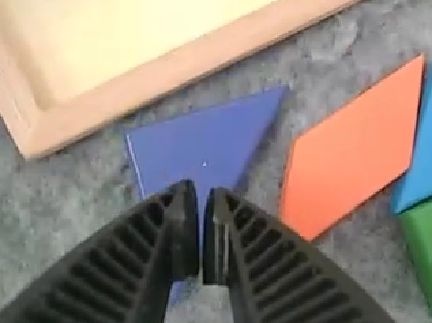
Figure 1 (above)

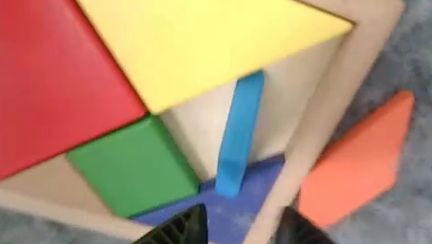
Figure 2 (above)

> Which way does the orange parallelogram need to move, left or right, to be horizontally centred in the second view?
Left.
